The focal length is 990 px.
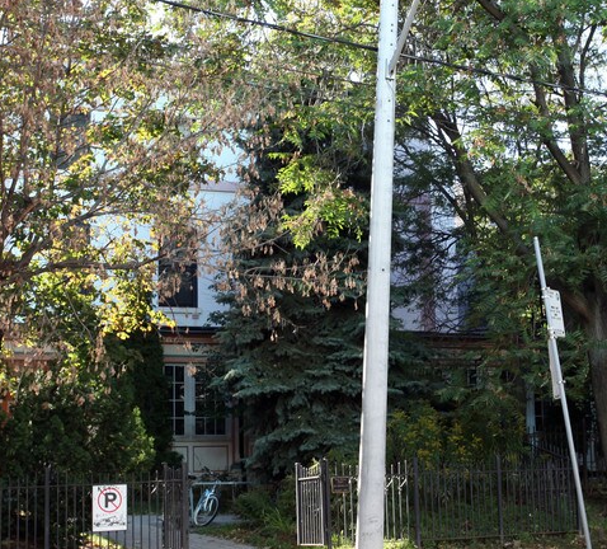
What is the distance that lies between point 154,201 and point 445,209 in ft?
34.6

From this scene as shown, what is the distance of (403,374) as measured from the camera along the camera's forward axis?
20774 mm

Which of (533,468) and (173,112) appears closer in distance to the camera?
(173,112)

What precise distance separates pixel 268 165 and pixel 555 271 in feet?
24.9

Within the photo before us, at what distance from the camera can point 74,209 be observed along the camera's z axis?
13.4 metres

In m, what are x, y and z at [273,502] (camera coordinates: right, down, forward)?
(-0.59, 4.53, 19.59)

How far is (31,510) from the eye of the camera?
13.5m

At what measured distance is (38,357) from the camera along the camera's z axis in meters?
12.9

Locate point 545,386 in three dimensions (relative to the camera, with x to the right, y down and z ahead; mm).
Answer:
(4056, 1894, 16912)

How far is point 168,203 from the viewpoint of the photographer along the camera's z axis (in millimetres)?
12137

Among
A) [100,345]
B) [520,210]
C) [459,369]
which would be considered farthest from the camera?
[459,369]

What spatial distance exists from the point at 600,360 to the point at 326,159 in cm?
593

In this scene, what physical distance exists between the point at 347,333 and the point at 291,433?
2.36 metres

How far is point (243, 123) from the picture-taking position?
12.8 metres

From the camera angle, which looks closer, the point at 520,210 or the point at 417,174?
the point at 520,210

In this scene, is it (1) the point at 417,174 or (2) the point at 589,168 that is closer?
(2) the point at 589,168

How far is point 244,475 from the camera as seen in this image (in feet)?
74.5

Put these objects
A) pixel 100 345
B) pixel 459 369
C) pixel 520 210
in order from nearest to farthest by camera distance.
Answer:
pixel 100 345, pixel 520 210, pixel 459 369

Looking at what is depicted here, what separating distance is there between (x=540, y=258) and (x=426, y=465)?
4153 mm

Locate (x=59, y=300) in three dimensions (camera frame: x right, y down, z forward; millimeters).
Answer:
(-3542, 376, 14164)

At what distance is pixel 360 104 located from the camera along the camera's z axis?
15796 mm

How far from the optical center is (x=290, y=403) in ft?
64.8

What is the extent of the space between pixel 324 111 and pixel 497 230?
371cm
